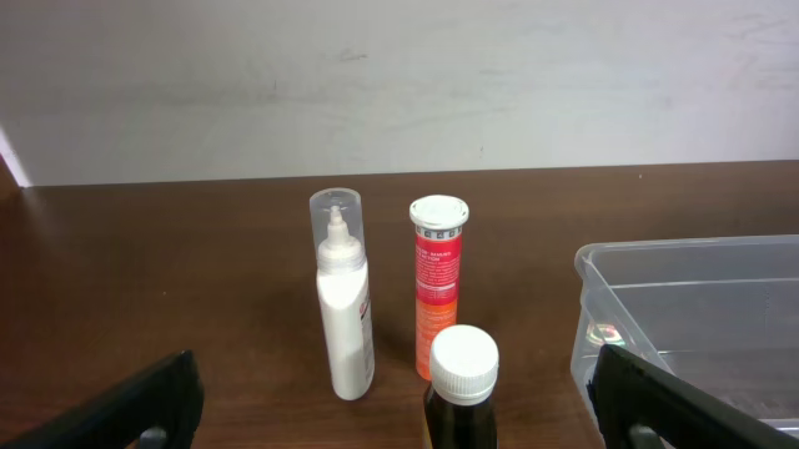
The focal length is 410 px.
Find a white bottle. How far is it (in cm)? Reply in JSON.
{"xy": [342, 275], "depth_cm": 24.3}
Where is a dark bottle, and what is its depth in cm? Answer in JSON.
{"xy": [465, 354], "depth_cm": 17.5}
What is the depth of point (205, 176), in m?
0.622
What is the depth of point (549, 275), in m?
0.402
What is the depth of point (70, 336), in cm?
34.7
